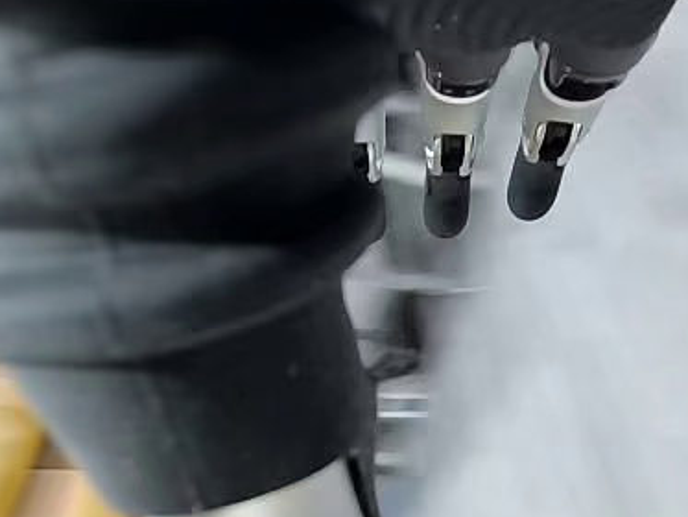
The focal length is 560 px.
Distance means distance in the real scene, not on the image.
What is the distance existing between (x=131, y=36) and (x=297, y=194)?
21 mm

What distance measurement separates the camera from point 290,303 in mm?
64

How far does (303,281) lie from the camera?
6.3 cm

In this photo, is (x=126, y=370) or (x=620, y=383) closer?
(x=126, y=370)

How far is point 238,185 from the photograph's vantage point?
0.06m

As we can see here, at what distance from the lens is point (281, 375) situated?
66 millimetres

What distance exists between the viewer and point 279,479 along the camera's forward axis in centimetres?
6.9

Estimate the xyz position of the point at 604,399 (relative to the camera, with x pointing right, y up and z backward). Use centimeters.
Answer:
(42.7, -23.1, -84.7)

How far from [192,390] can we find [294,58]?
0.119 ft

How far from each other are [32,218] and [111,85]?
0.01 meters

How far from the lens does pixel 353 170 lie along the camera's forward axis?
0.07 meters

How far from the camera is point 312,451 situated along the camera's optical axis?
70 mm

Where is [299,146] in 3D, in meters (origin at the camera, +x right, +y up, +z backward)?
(-0.004, 0.011, -0.059)

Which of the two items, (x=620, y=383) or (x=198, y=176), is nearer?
(x=198, y=176)

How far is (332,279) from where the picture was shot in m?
0.07

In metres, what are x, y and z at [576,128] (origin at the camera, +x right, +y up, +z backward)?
(0.057, 0.032, -0.134)

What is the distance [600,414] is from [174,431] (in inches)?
36.74

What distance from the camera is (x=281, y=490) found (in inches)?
2.70

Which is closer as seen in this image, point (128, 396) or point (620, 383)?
point (128, 396)

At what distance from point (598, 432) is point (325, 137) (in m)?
0.94
